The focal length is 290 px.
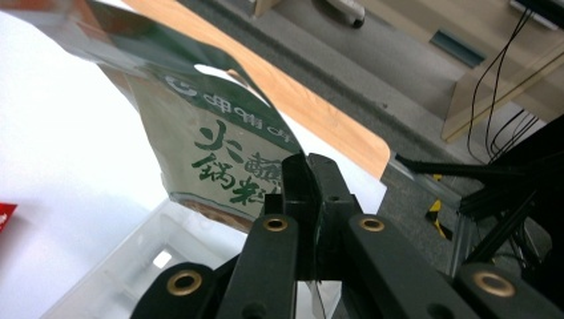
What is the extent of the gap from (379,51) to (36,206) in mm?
1749

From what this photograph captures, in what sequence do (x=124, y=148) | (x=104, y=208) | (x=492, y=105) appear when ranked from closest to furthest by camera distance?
(x=104, y=208) < (x=124, y=148) < (x=492, y=105)

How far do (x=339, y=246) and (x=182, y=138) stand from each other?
0.095 meters

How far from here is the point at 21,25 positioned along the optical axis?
1.121 ft

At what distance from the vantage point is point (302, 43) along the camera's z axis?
1502mm

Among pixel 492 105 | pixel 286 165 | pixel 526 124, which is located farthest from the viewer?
pixel 526 124

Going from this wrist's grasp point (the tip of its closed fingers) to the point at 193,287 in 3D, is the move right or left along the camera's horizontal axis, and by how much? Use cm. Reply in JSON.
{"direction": "left", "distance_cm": 2.5}

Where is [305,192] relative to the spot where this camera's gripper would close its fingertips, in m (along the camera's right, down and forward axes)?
(-0.002, 0.003, -0.025)

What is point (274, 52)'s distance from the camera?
1407 mm

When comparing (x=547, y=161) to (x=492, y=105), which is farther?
(x=492, y=105)

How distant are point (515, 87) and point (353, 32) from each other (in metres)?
0.882

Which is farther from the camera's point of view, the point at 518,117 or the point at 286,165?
the point at 518,117

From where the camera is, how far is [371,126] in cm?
132.9

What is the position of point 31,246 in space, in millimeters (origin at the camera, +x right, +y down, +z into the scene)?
(-203, 71, 233)

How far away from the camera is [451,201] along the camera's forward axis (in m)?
1.223

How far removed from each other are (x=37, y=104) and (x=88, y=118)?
50 millimetres

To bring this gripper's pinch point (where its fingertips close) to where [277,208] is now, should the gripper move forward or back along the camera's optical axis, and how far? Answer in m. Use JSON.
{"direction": "back", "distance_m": 0.021}

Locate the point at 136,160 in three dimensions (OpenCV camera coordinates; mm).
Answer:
(-149, 1, 295)

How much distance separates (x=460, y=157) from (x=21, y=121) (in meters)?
1.578

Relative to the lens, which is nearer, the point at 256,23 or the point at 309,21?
the point at 256,23

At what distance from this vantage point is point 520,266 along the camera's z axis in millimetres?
1166

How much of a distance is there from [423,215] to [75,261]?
119.7cm

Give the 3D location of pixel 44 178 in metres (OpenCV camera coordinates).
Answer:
(-0.216, 0.018, 0.262)

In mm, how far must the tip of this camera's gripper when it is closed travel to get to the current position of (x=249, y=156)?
31

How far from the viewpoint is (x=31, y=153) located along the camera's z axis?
0.885 feet

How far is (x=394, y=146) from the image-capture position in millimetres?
1305

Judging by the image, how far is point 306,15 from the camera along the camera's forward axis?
64.76 inches
